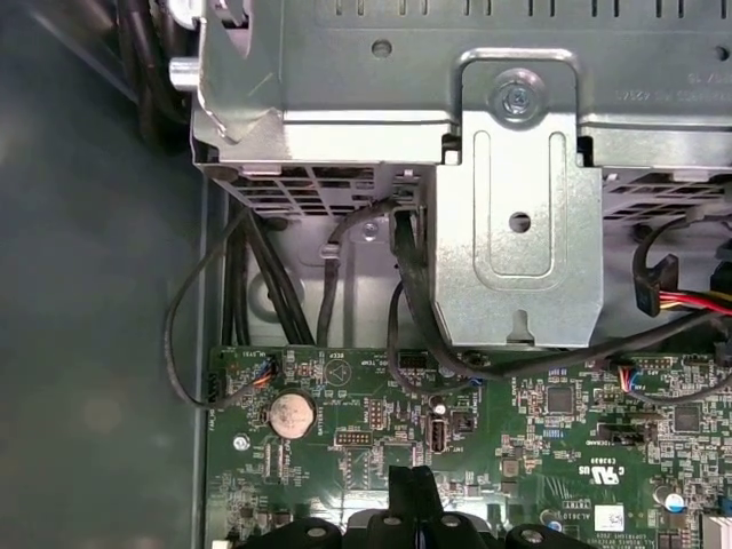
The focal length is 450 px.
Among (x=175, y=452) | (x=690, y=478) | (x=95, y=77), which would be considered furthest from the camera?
(x=690, y=478)

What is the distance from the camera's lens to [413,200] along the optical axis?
156mm

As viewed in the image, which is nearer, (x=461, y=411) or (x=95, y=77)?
(x=95, y=77)

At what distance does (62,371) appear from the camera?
0.114 m

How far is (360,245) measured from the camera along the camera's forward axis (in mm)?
226

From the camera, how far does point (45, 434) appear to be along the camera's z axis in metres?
0.108

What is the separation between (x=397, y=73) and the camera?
0.133 metres

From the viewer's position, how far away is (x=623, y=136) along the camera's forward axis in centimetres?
13.2

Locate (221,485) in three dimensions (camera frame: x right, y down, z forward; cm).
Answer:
(-6.7, 9.5, 20.7)

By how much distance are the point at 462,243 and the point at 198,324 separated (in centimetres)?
13.0

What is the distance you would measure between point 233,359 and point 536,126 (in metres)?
0.159

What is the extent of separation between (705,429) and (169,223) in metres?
0.250

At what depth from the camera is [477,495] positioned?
205 millimetres

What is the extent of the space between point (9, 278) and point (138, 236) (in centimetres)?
5.6

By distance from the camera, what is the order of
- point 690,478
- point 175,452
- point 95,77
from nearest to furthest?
point 95,77 → point 175,452 → point 690,478

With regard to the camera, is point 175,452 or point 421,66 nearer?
point 421,66

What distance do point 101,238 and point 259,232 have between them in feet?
0.299

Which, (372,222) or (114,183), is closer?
(114,183)

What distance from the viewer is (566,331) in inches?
5.01

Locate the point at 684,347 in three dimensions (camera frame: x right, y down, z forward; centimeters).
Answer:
(15.1, 3.2, 21.3)

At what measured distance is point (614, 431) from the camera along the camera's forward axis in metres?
0.200

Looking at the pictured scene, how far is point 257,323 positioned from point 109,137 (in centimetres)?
11.6

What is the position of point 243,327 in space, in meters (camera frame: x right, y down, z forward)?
(-0.061, 0.024, 0.225)
